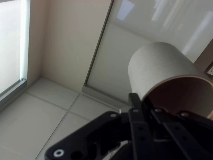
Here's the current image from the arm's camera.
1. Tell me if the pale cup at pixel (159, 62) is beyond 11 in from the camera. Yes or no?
no
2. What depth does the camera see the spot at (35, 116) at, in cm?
136.6 cm
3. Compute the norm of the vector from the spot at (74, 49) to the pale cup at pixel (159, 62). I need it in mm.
1448 mm
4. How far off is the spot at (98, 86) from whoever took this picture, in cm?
168.9 cm
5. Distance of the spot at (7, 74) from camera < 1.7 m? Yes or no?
yes
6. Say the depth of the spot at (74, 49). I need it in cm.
153.0 cm
